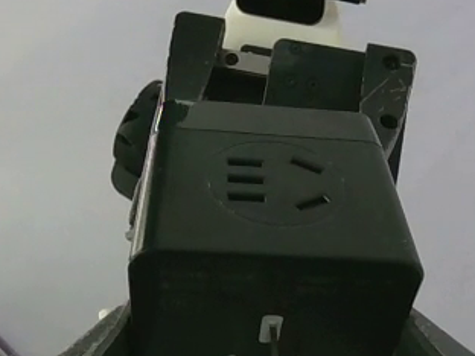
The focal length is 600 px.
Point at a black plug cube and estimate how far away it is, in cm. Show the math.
Pixel: (273, 247)
Edge pixels: (131, 259), (419, 262)
Apparent size = sqrt((419 - 131)^2 + (262 - 259)^2) = 288 px
Real size: about 5.6 cm
Distance = focal length * real size / apparent size = 600 * 5.6 / 288 = 11.7 cm
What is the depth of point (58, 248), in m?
0.783
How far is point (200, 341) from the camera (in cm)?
12.4
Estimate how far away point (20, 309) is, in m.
0.808
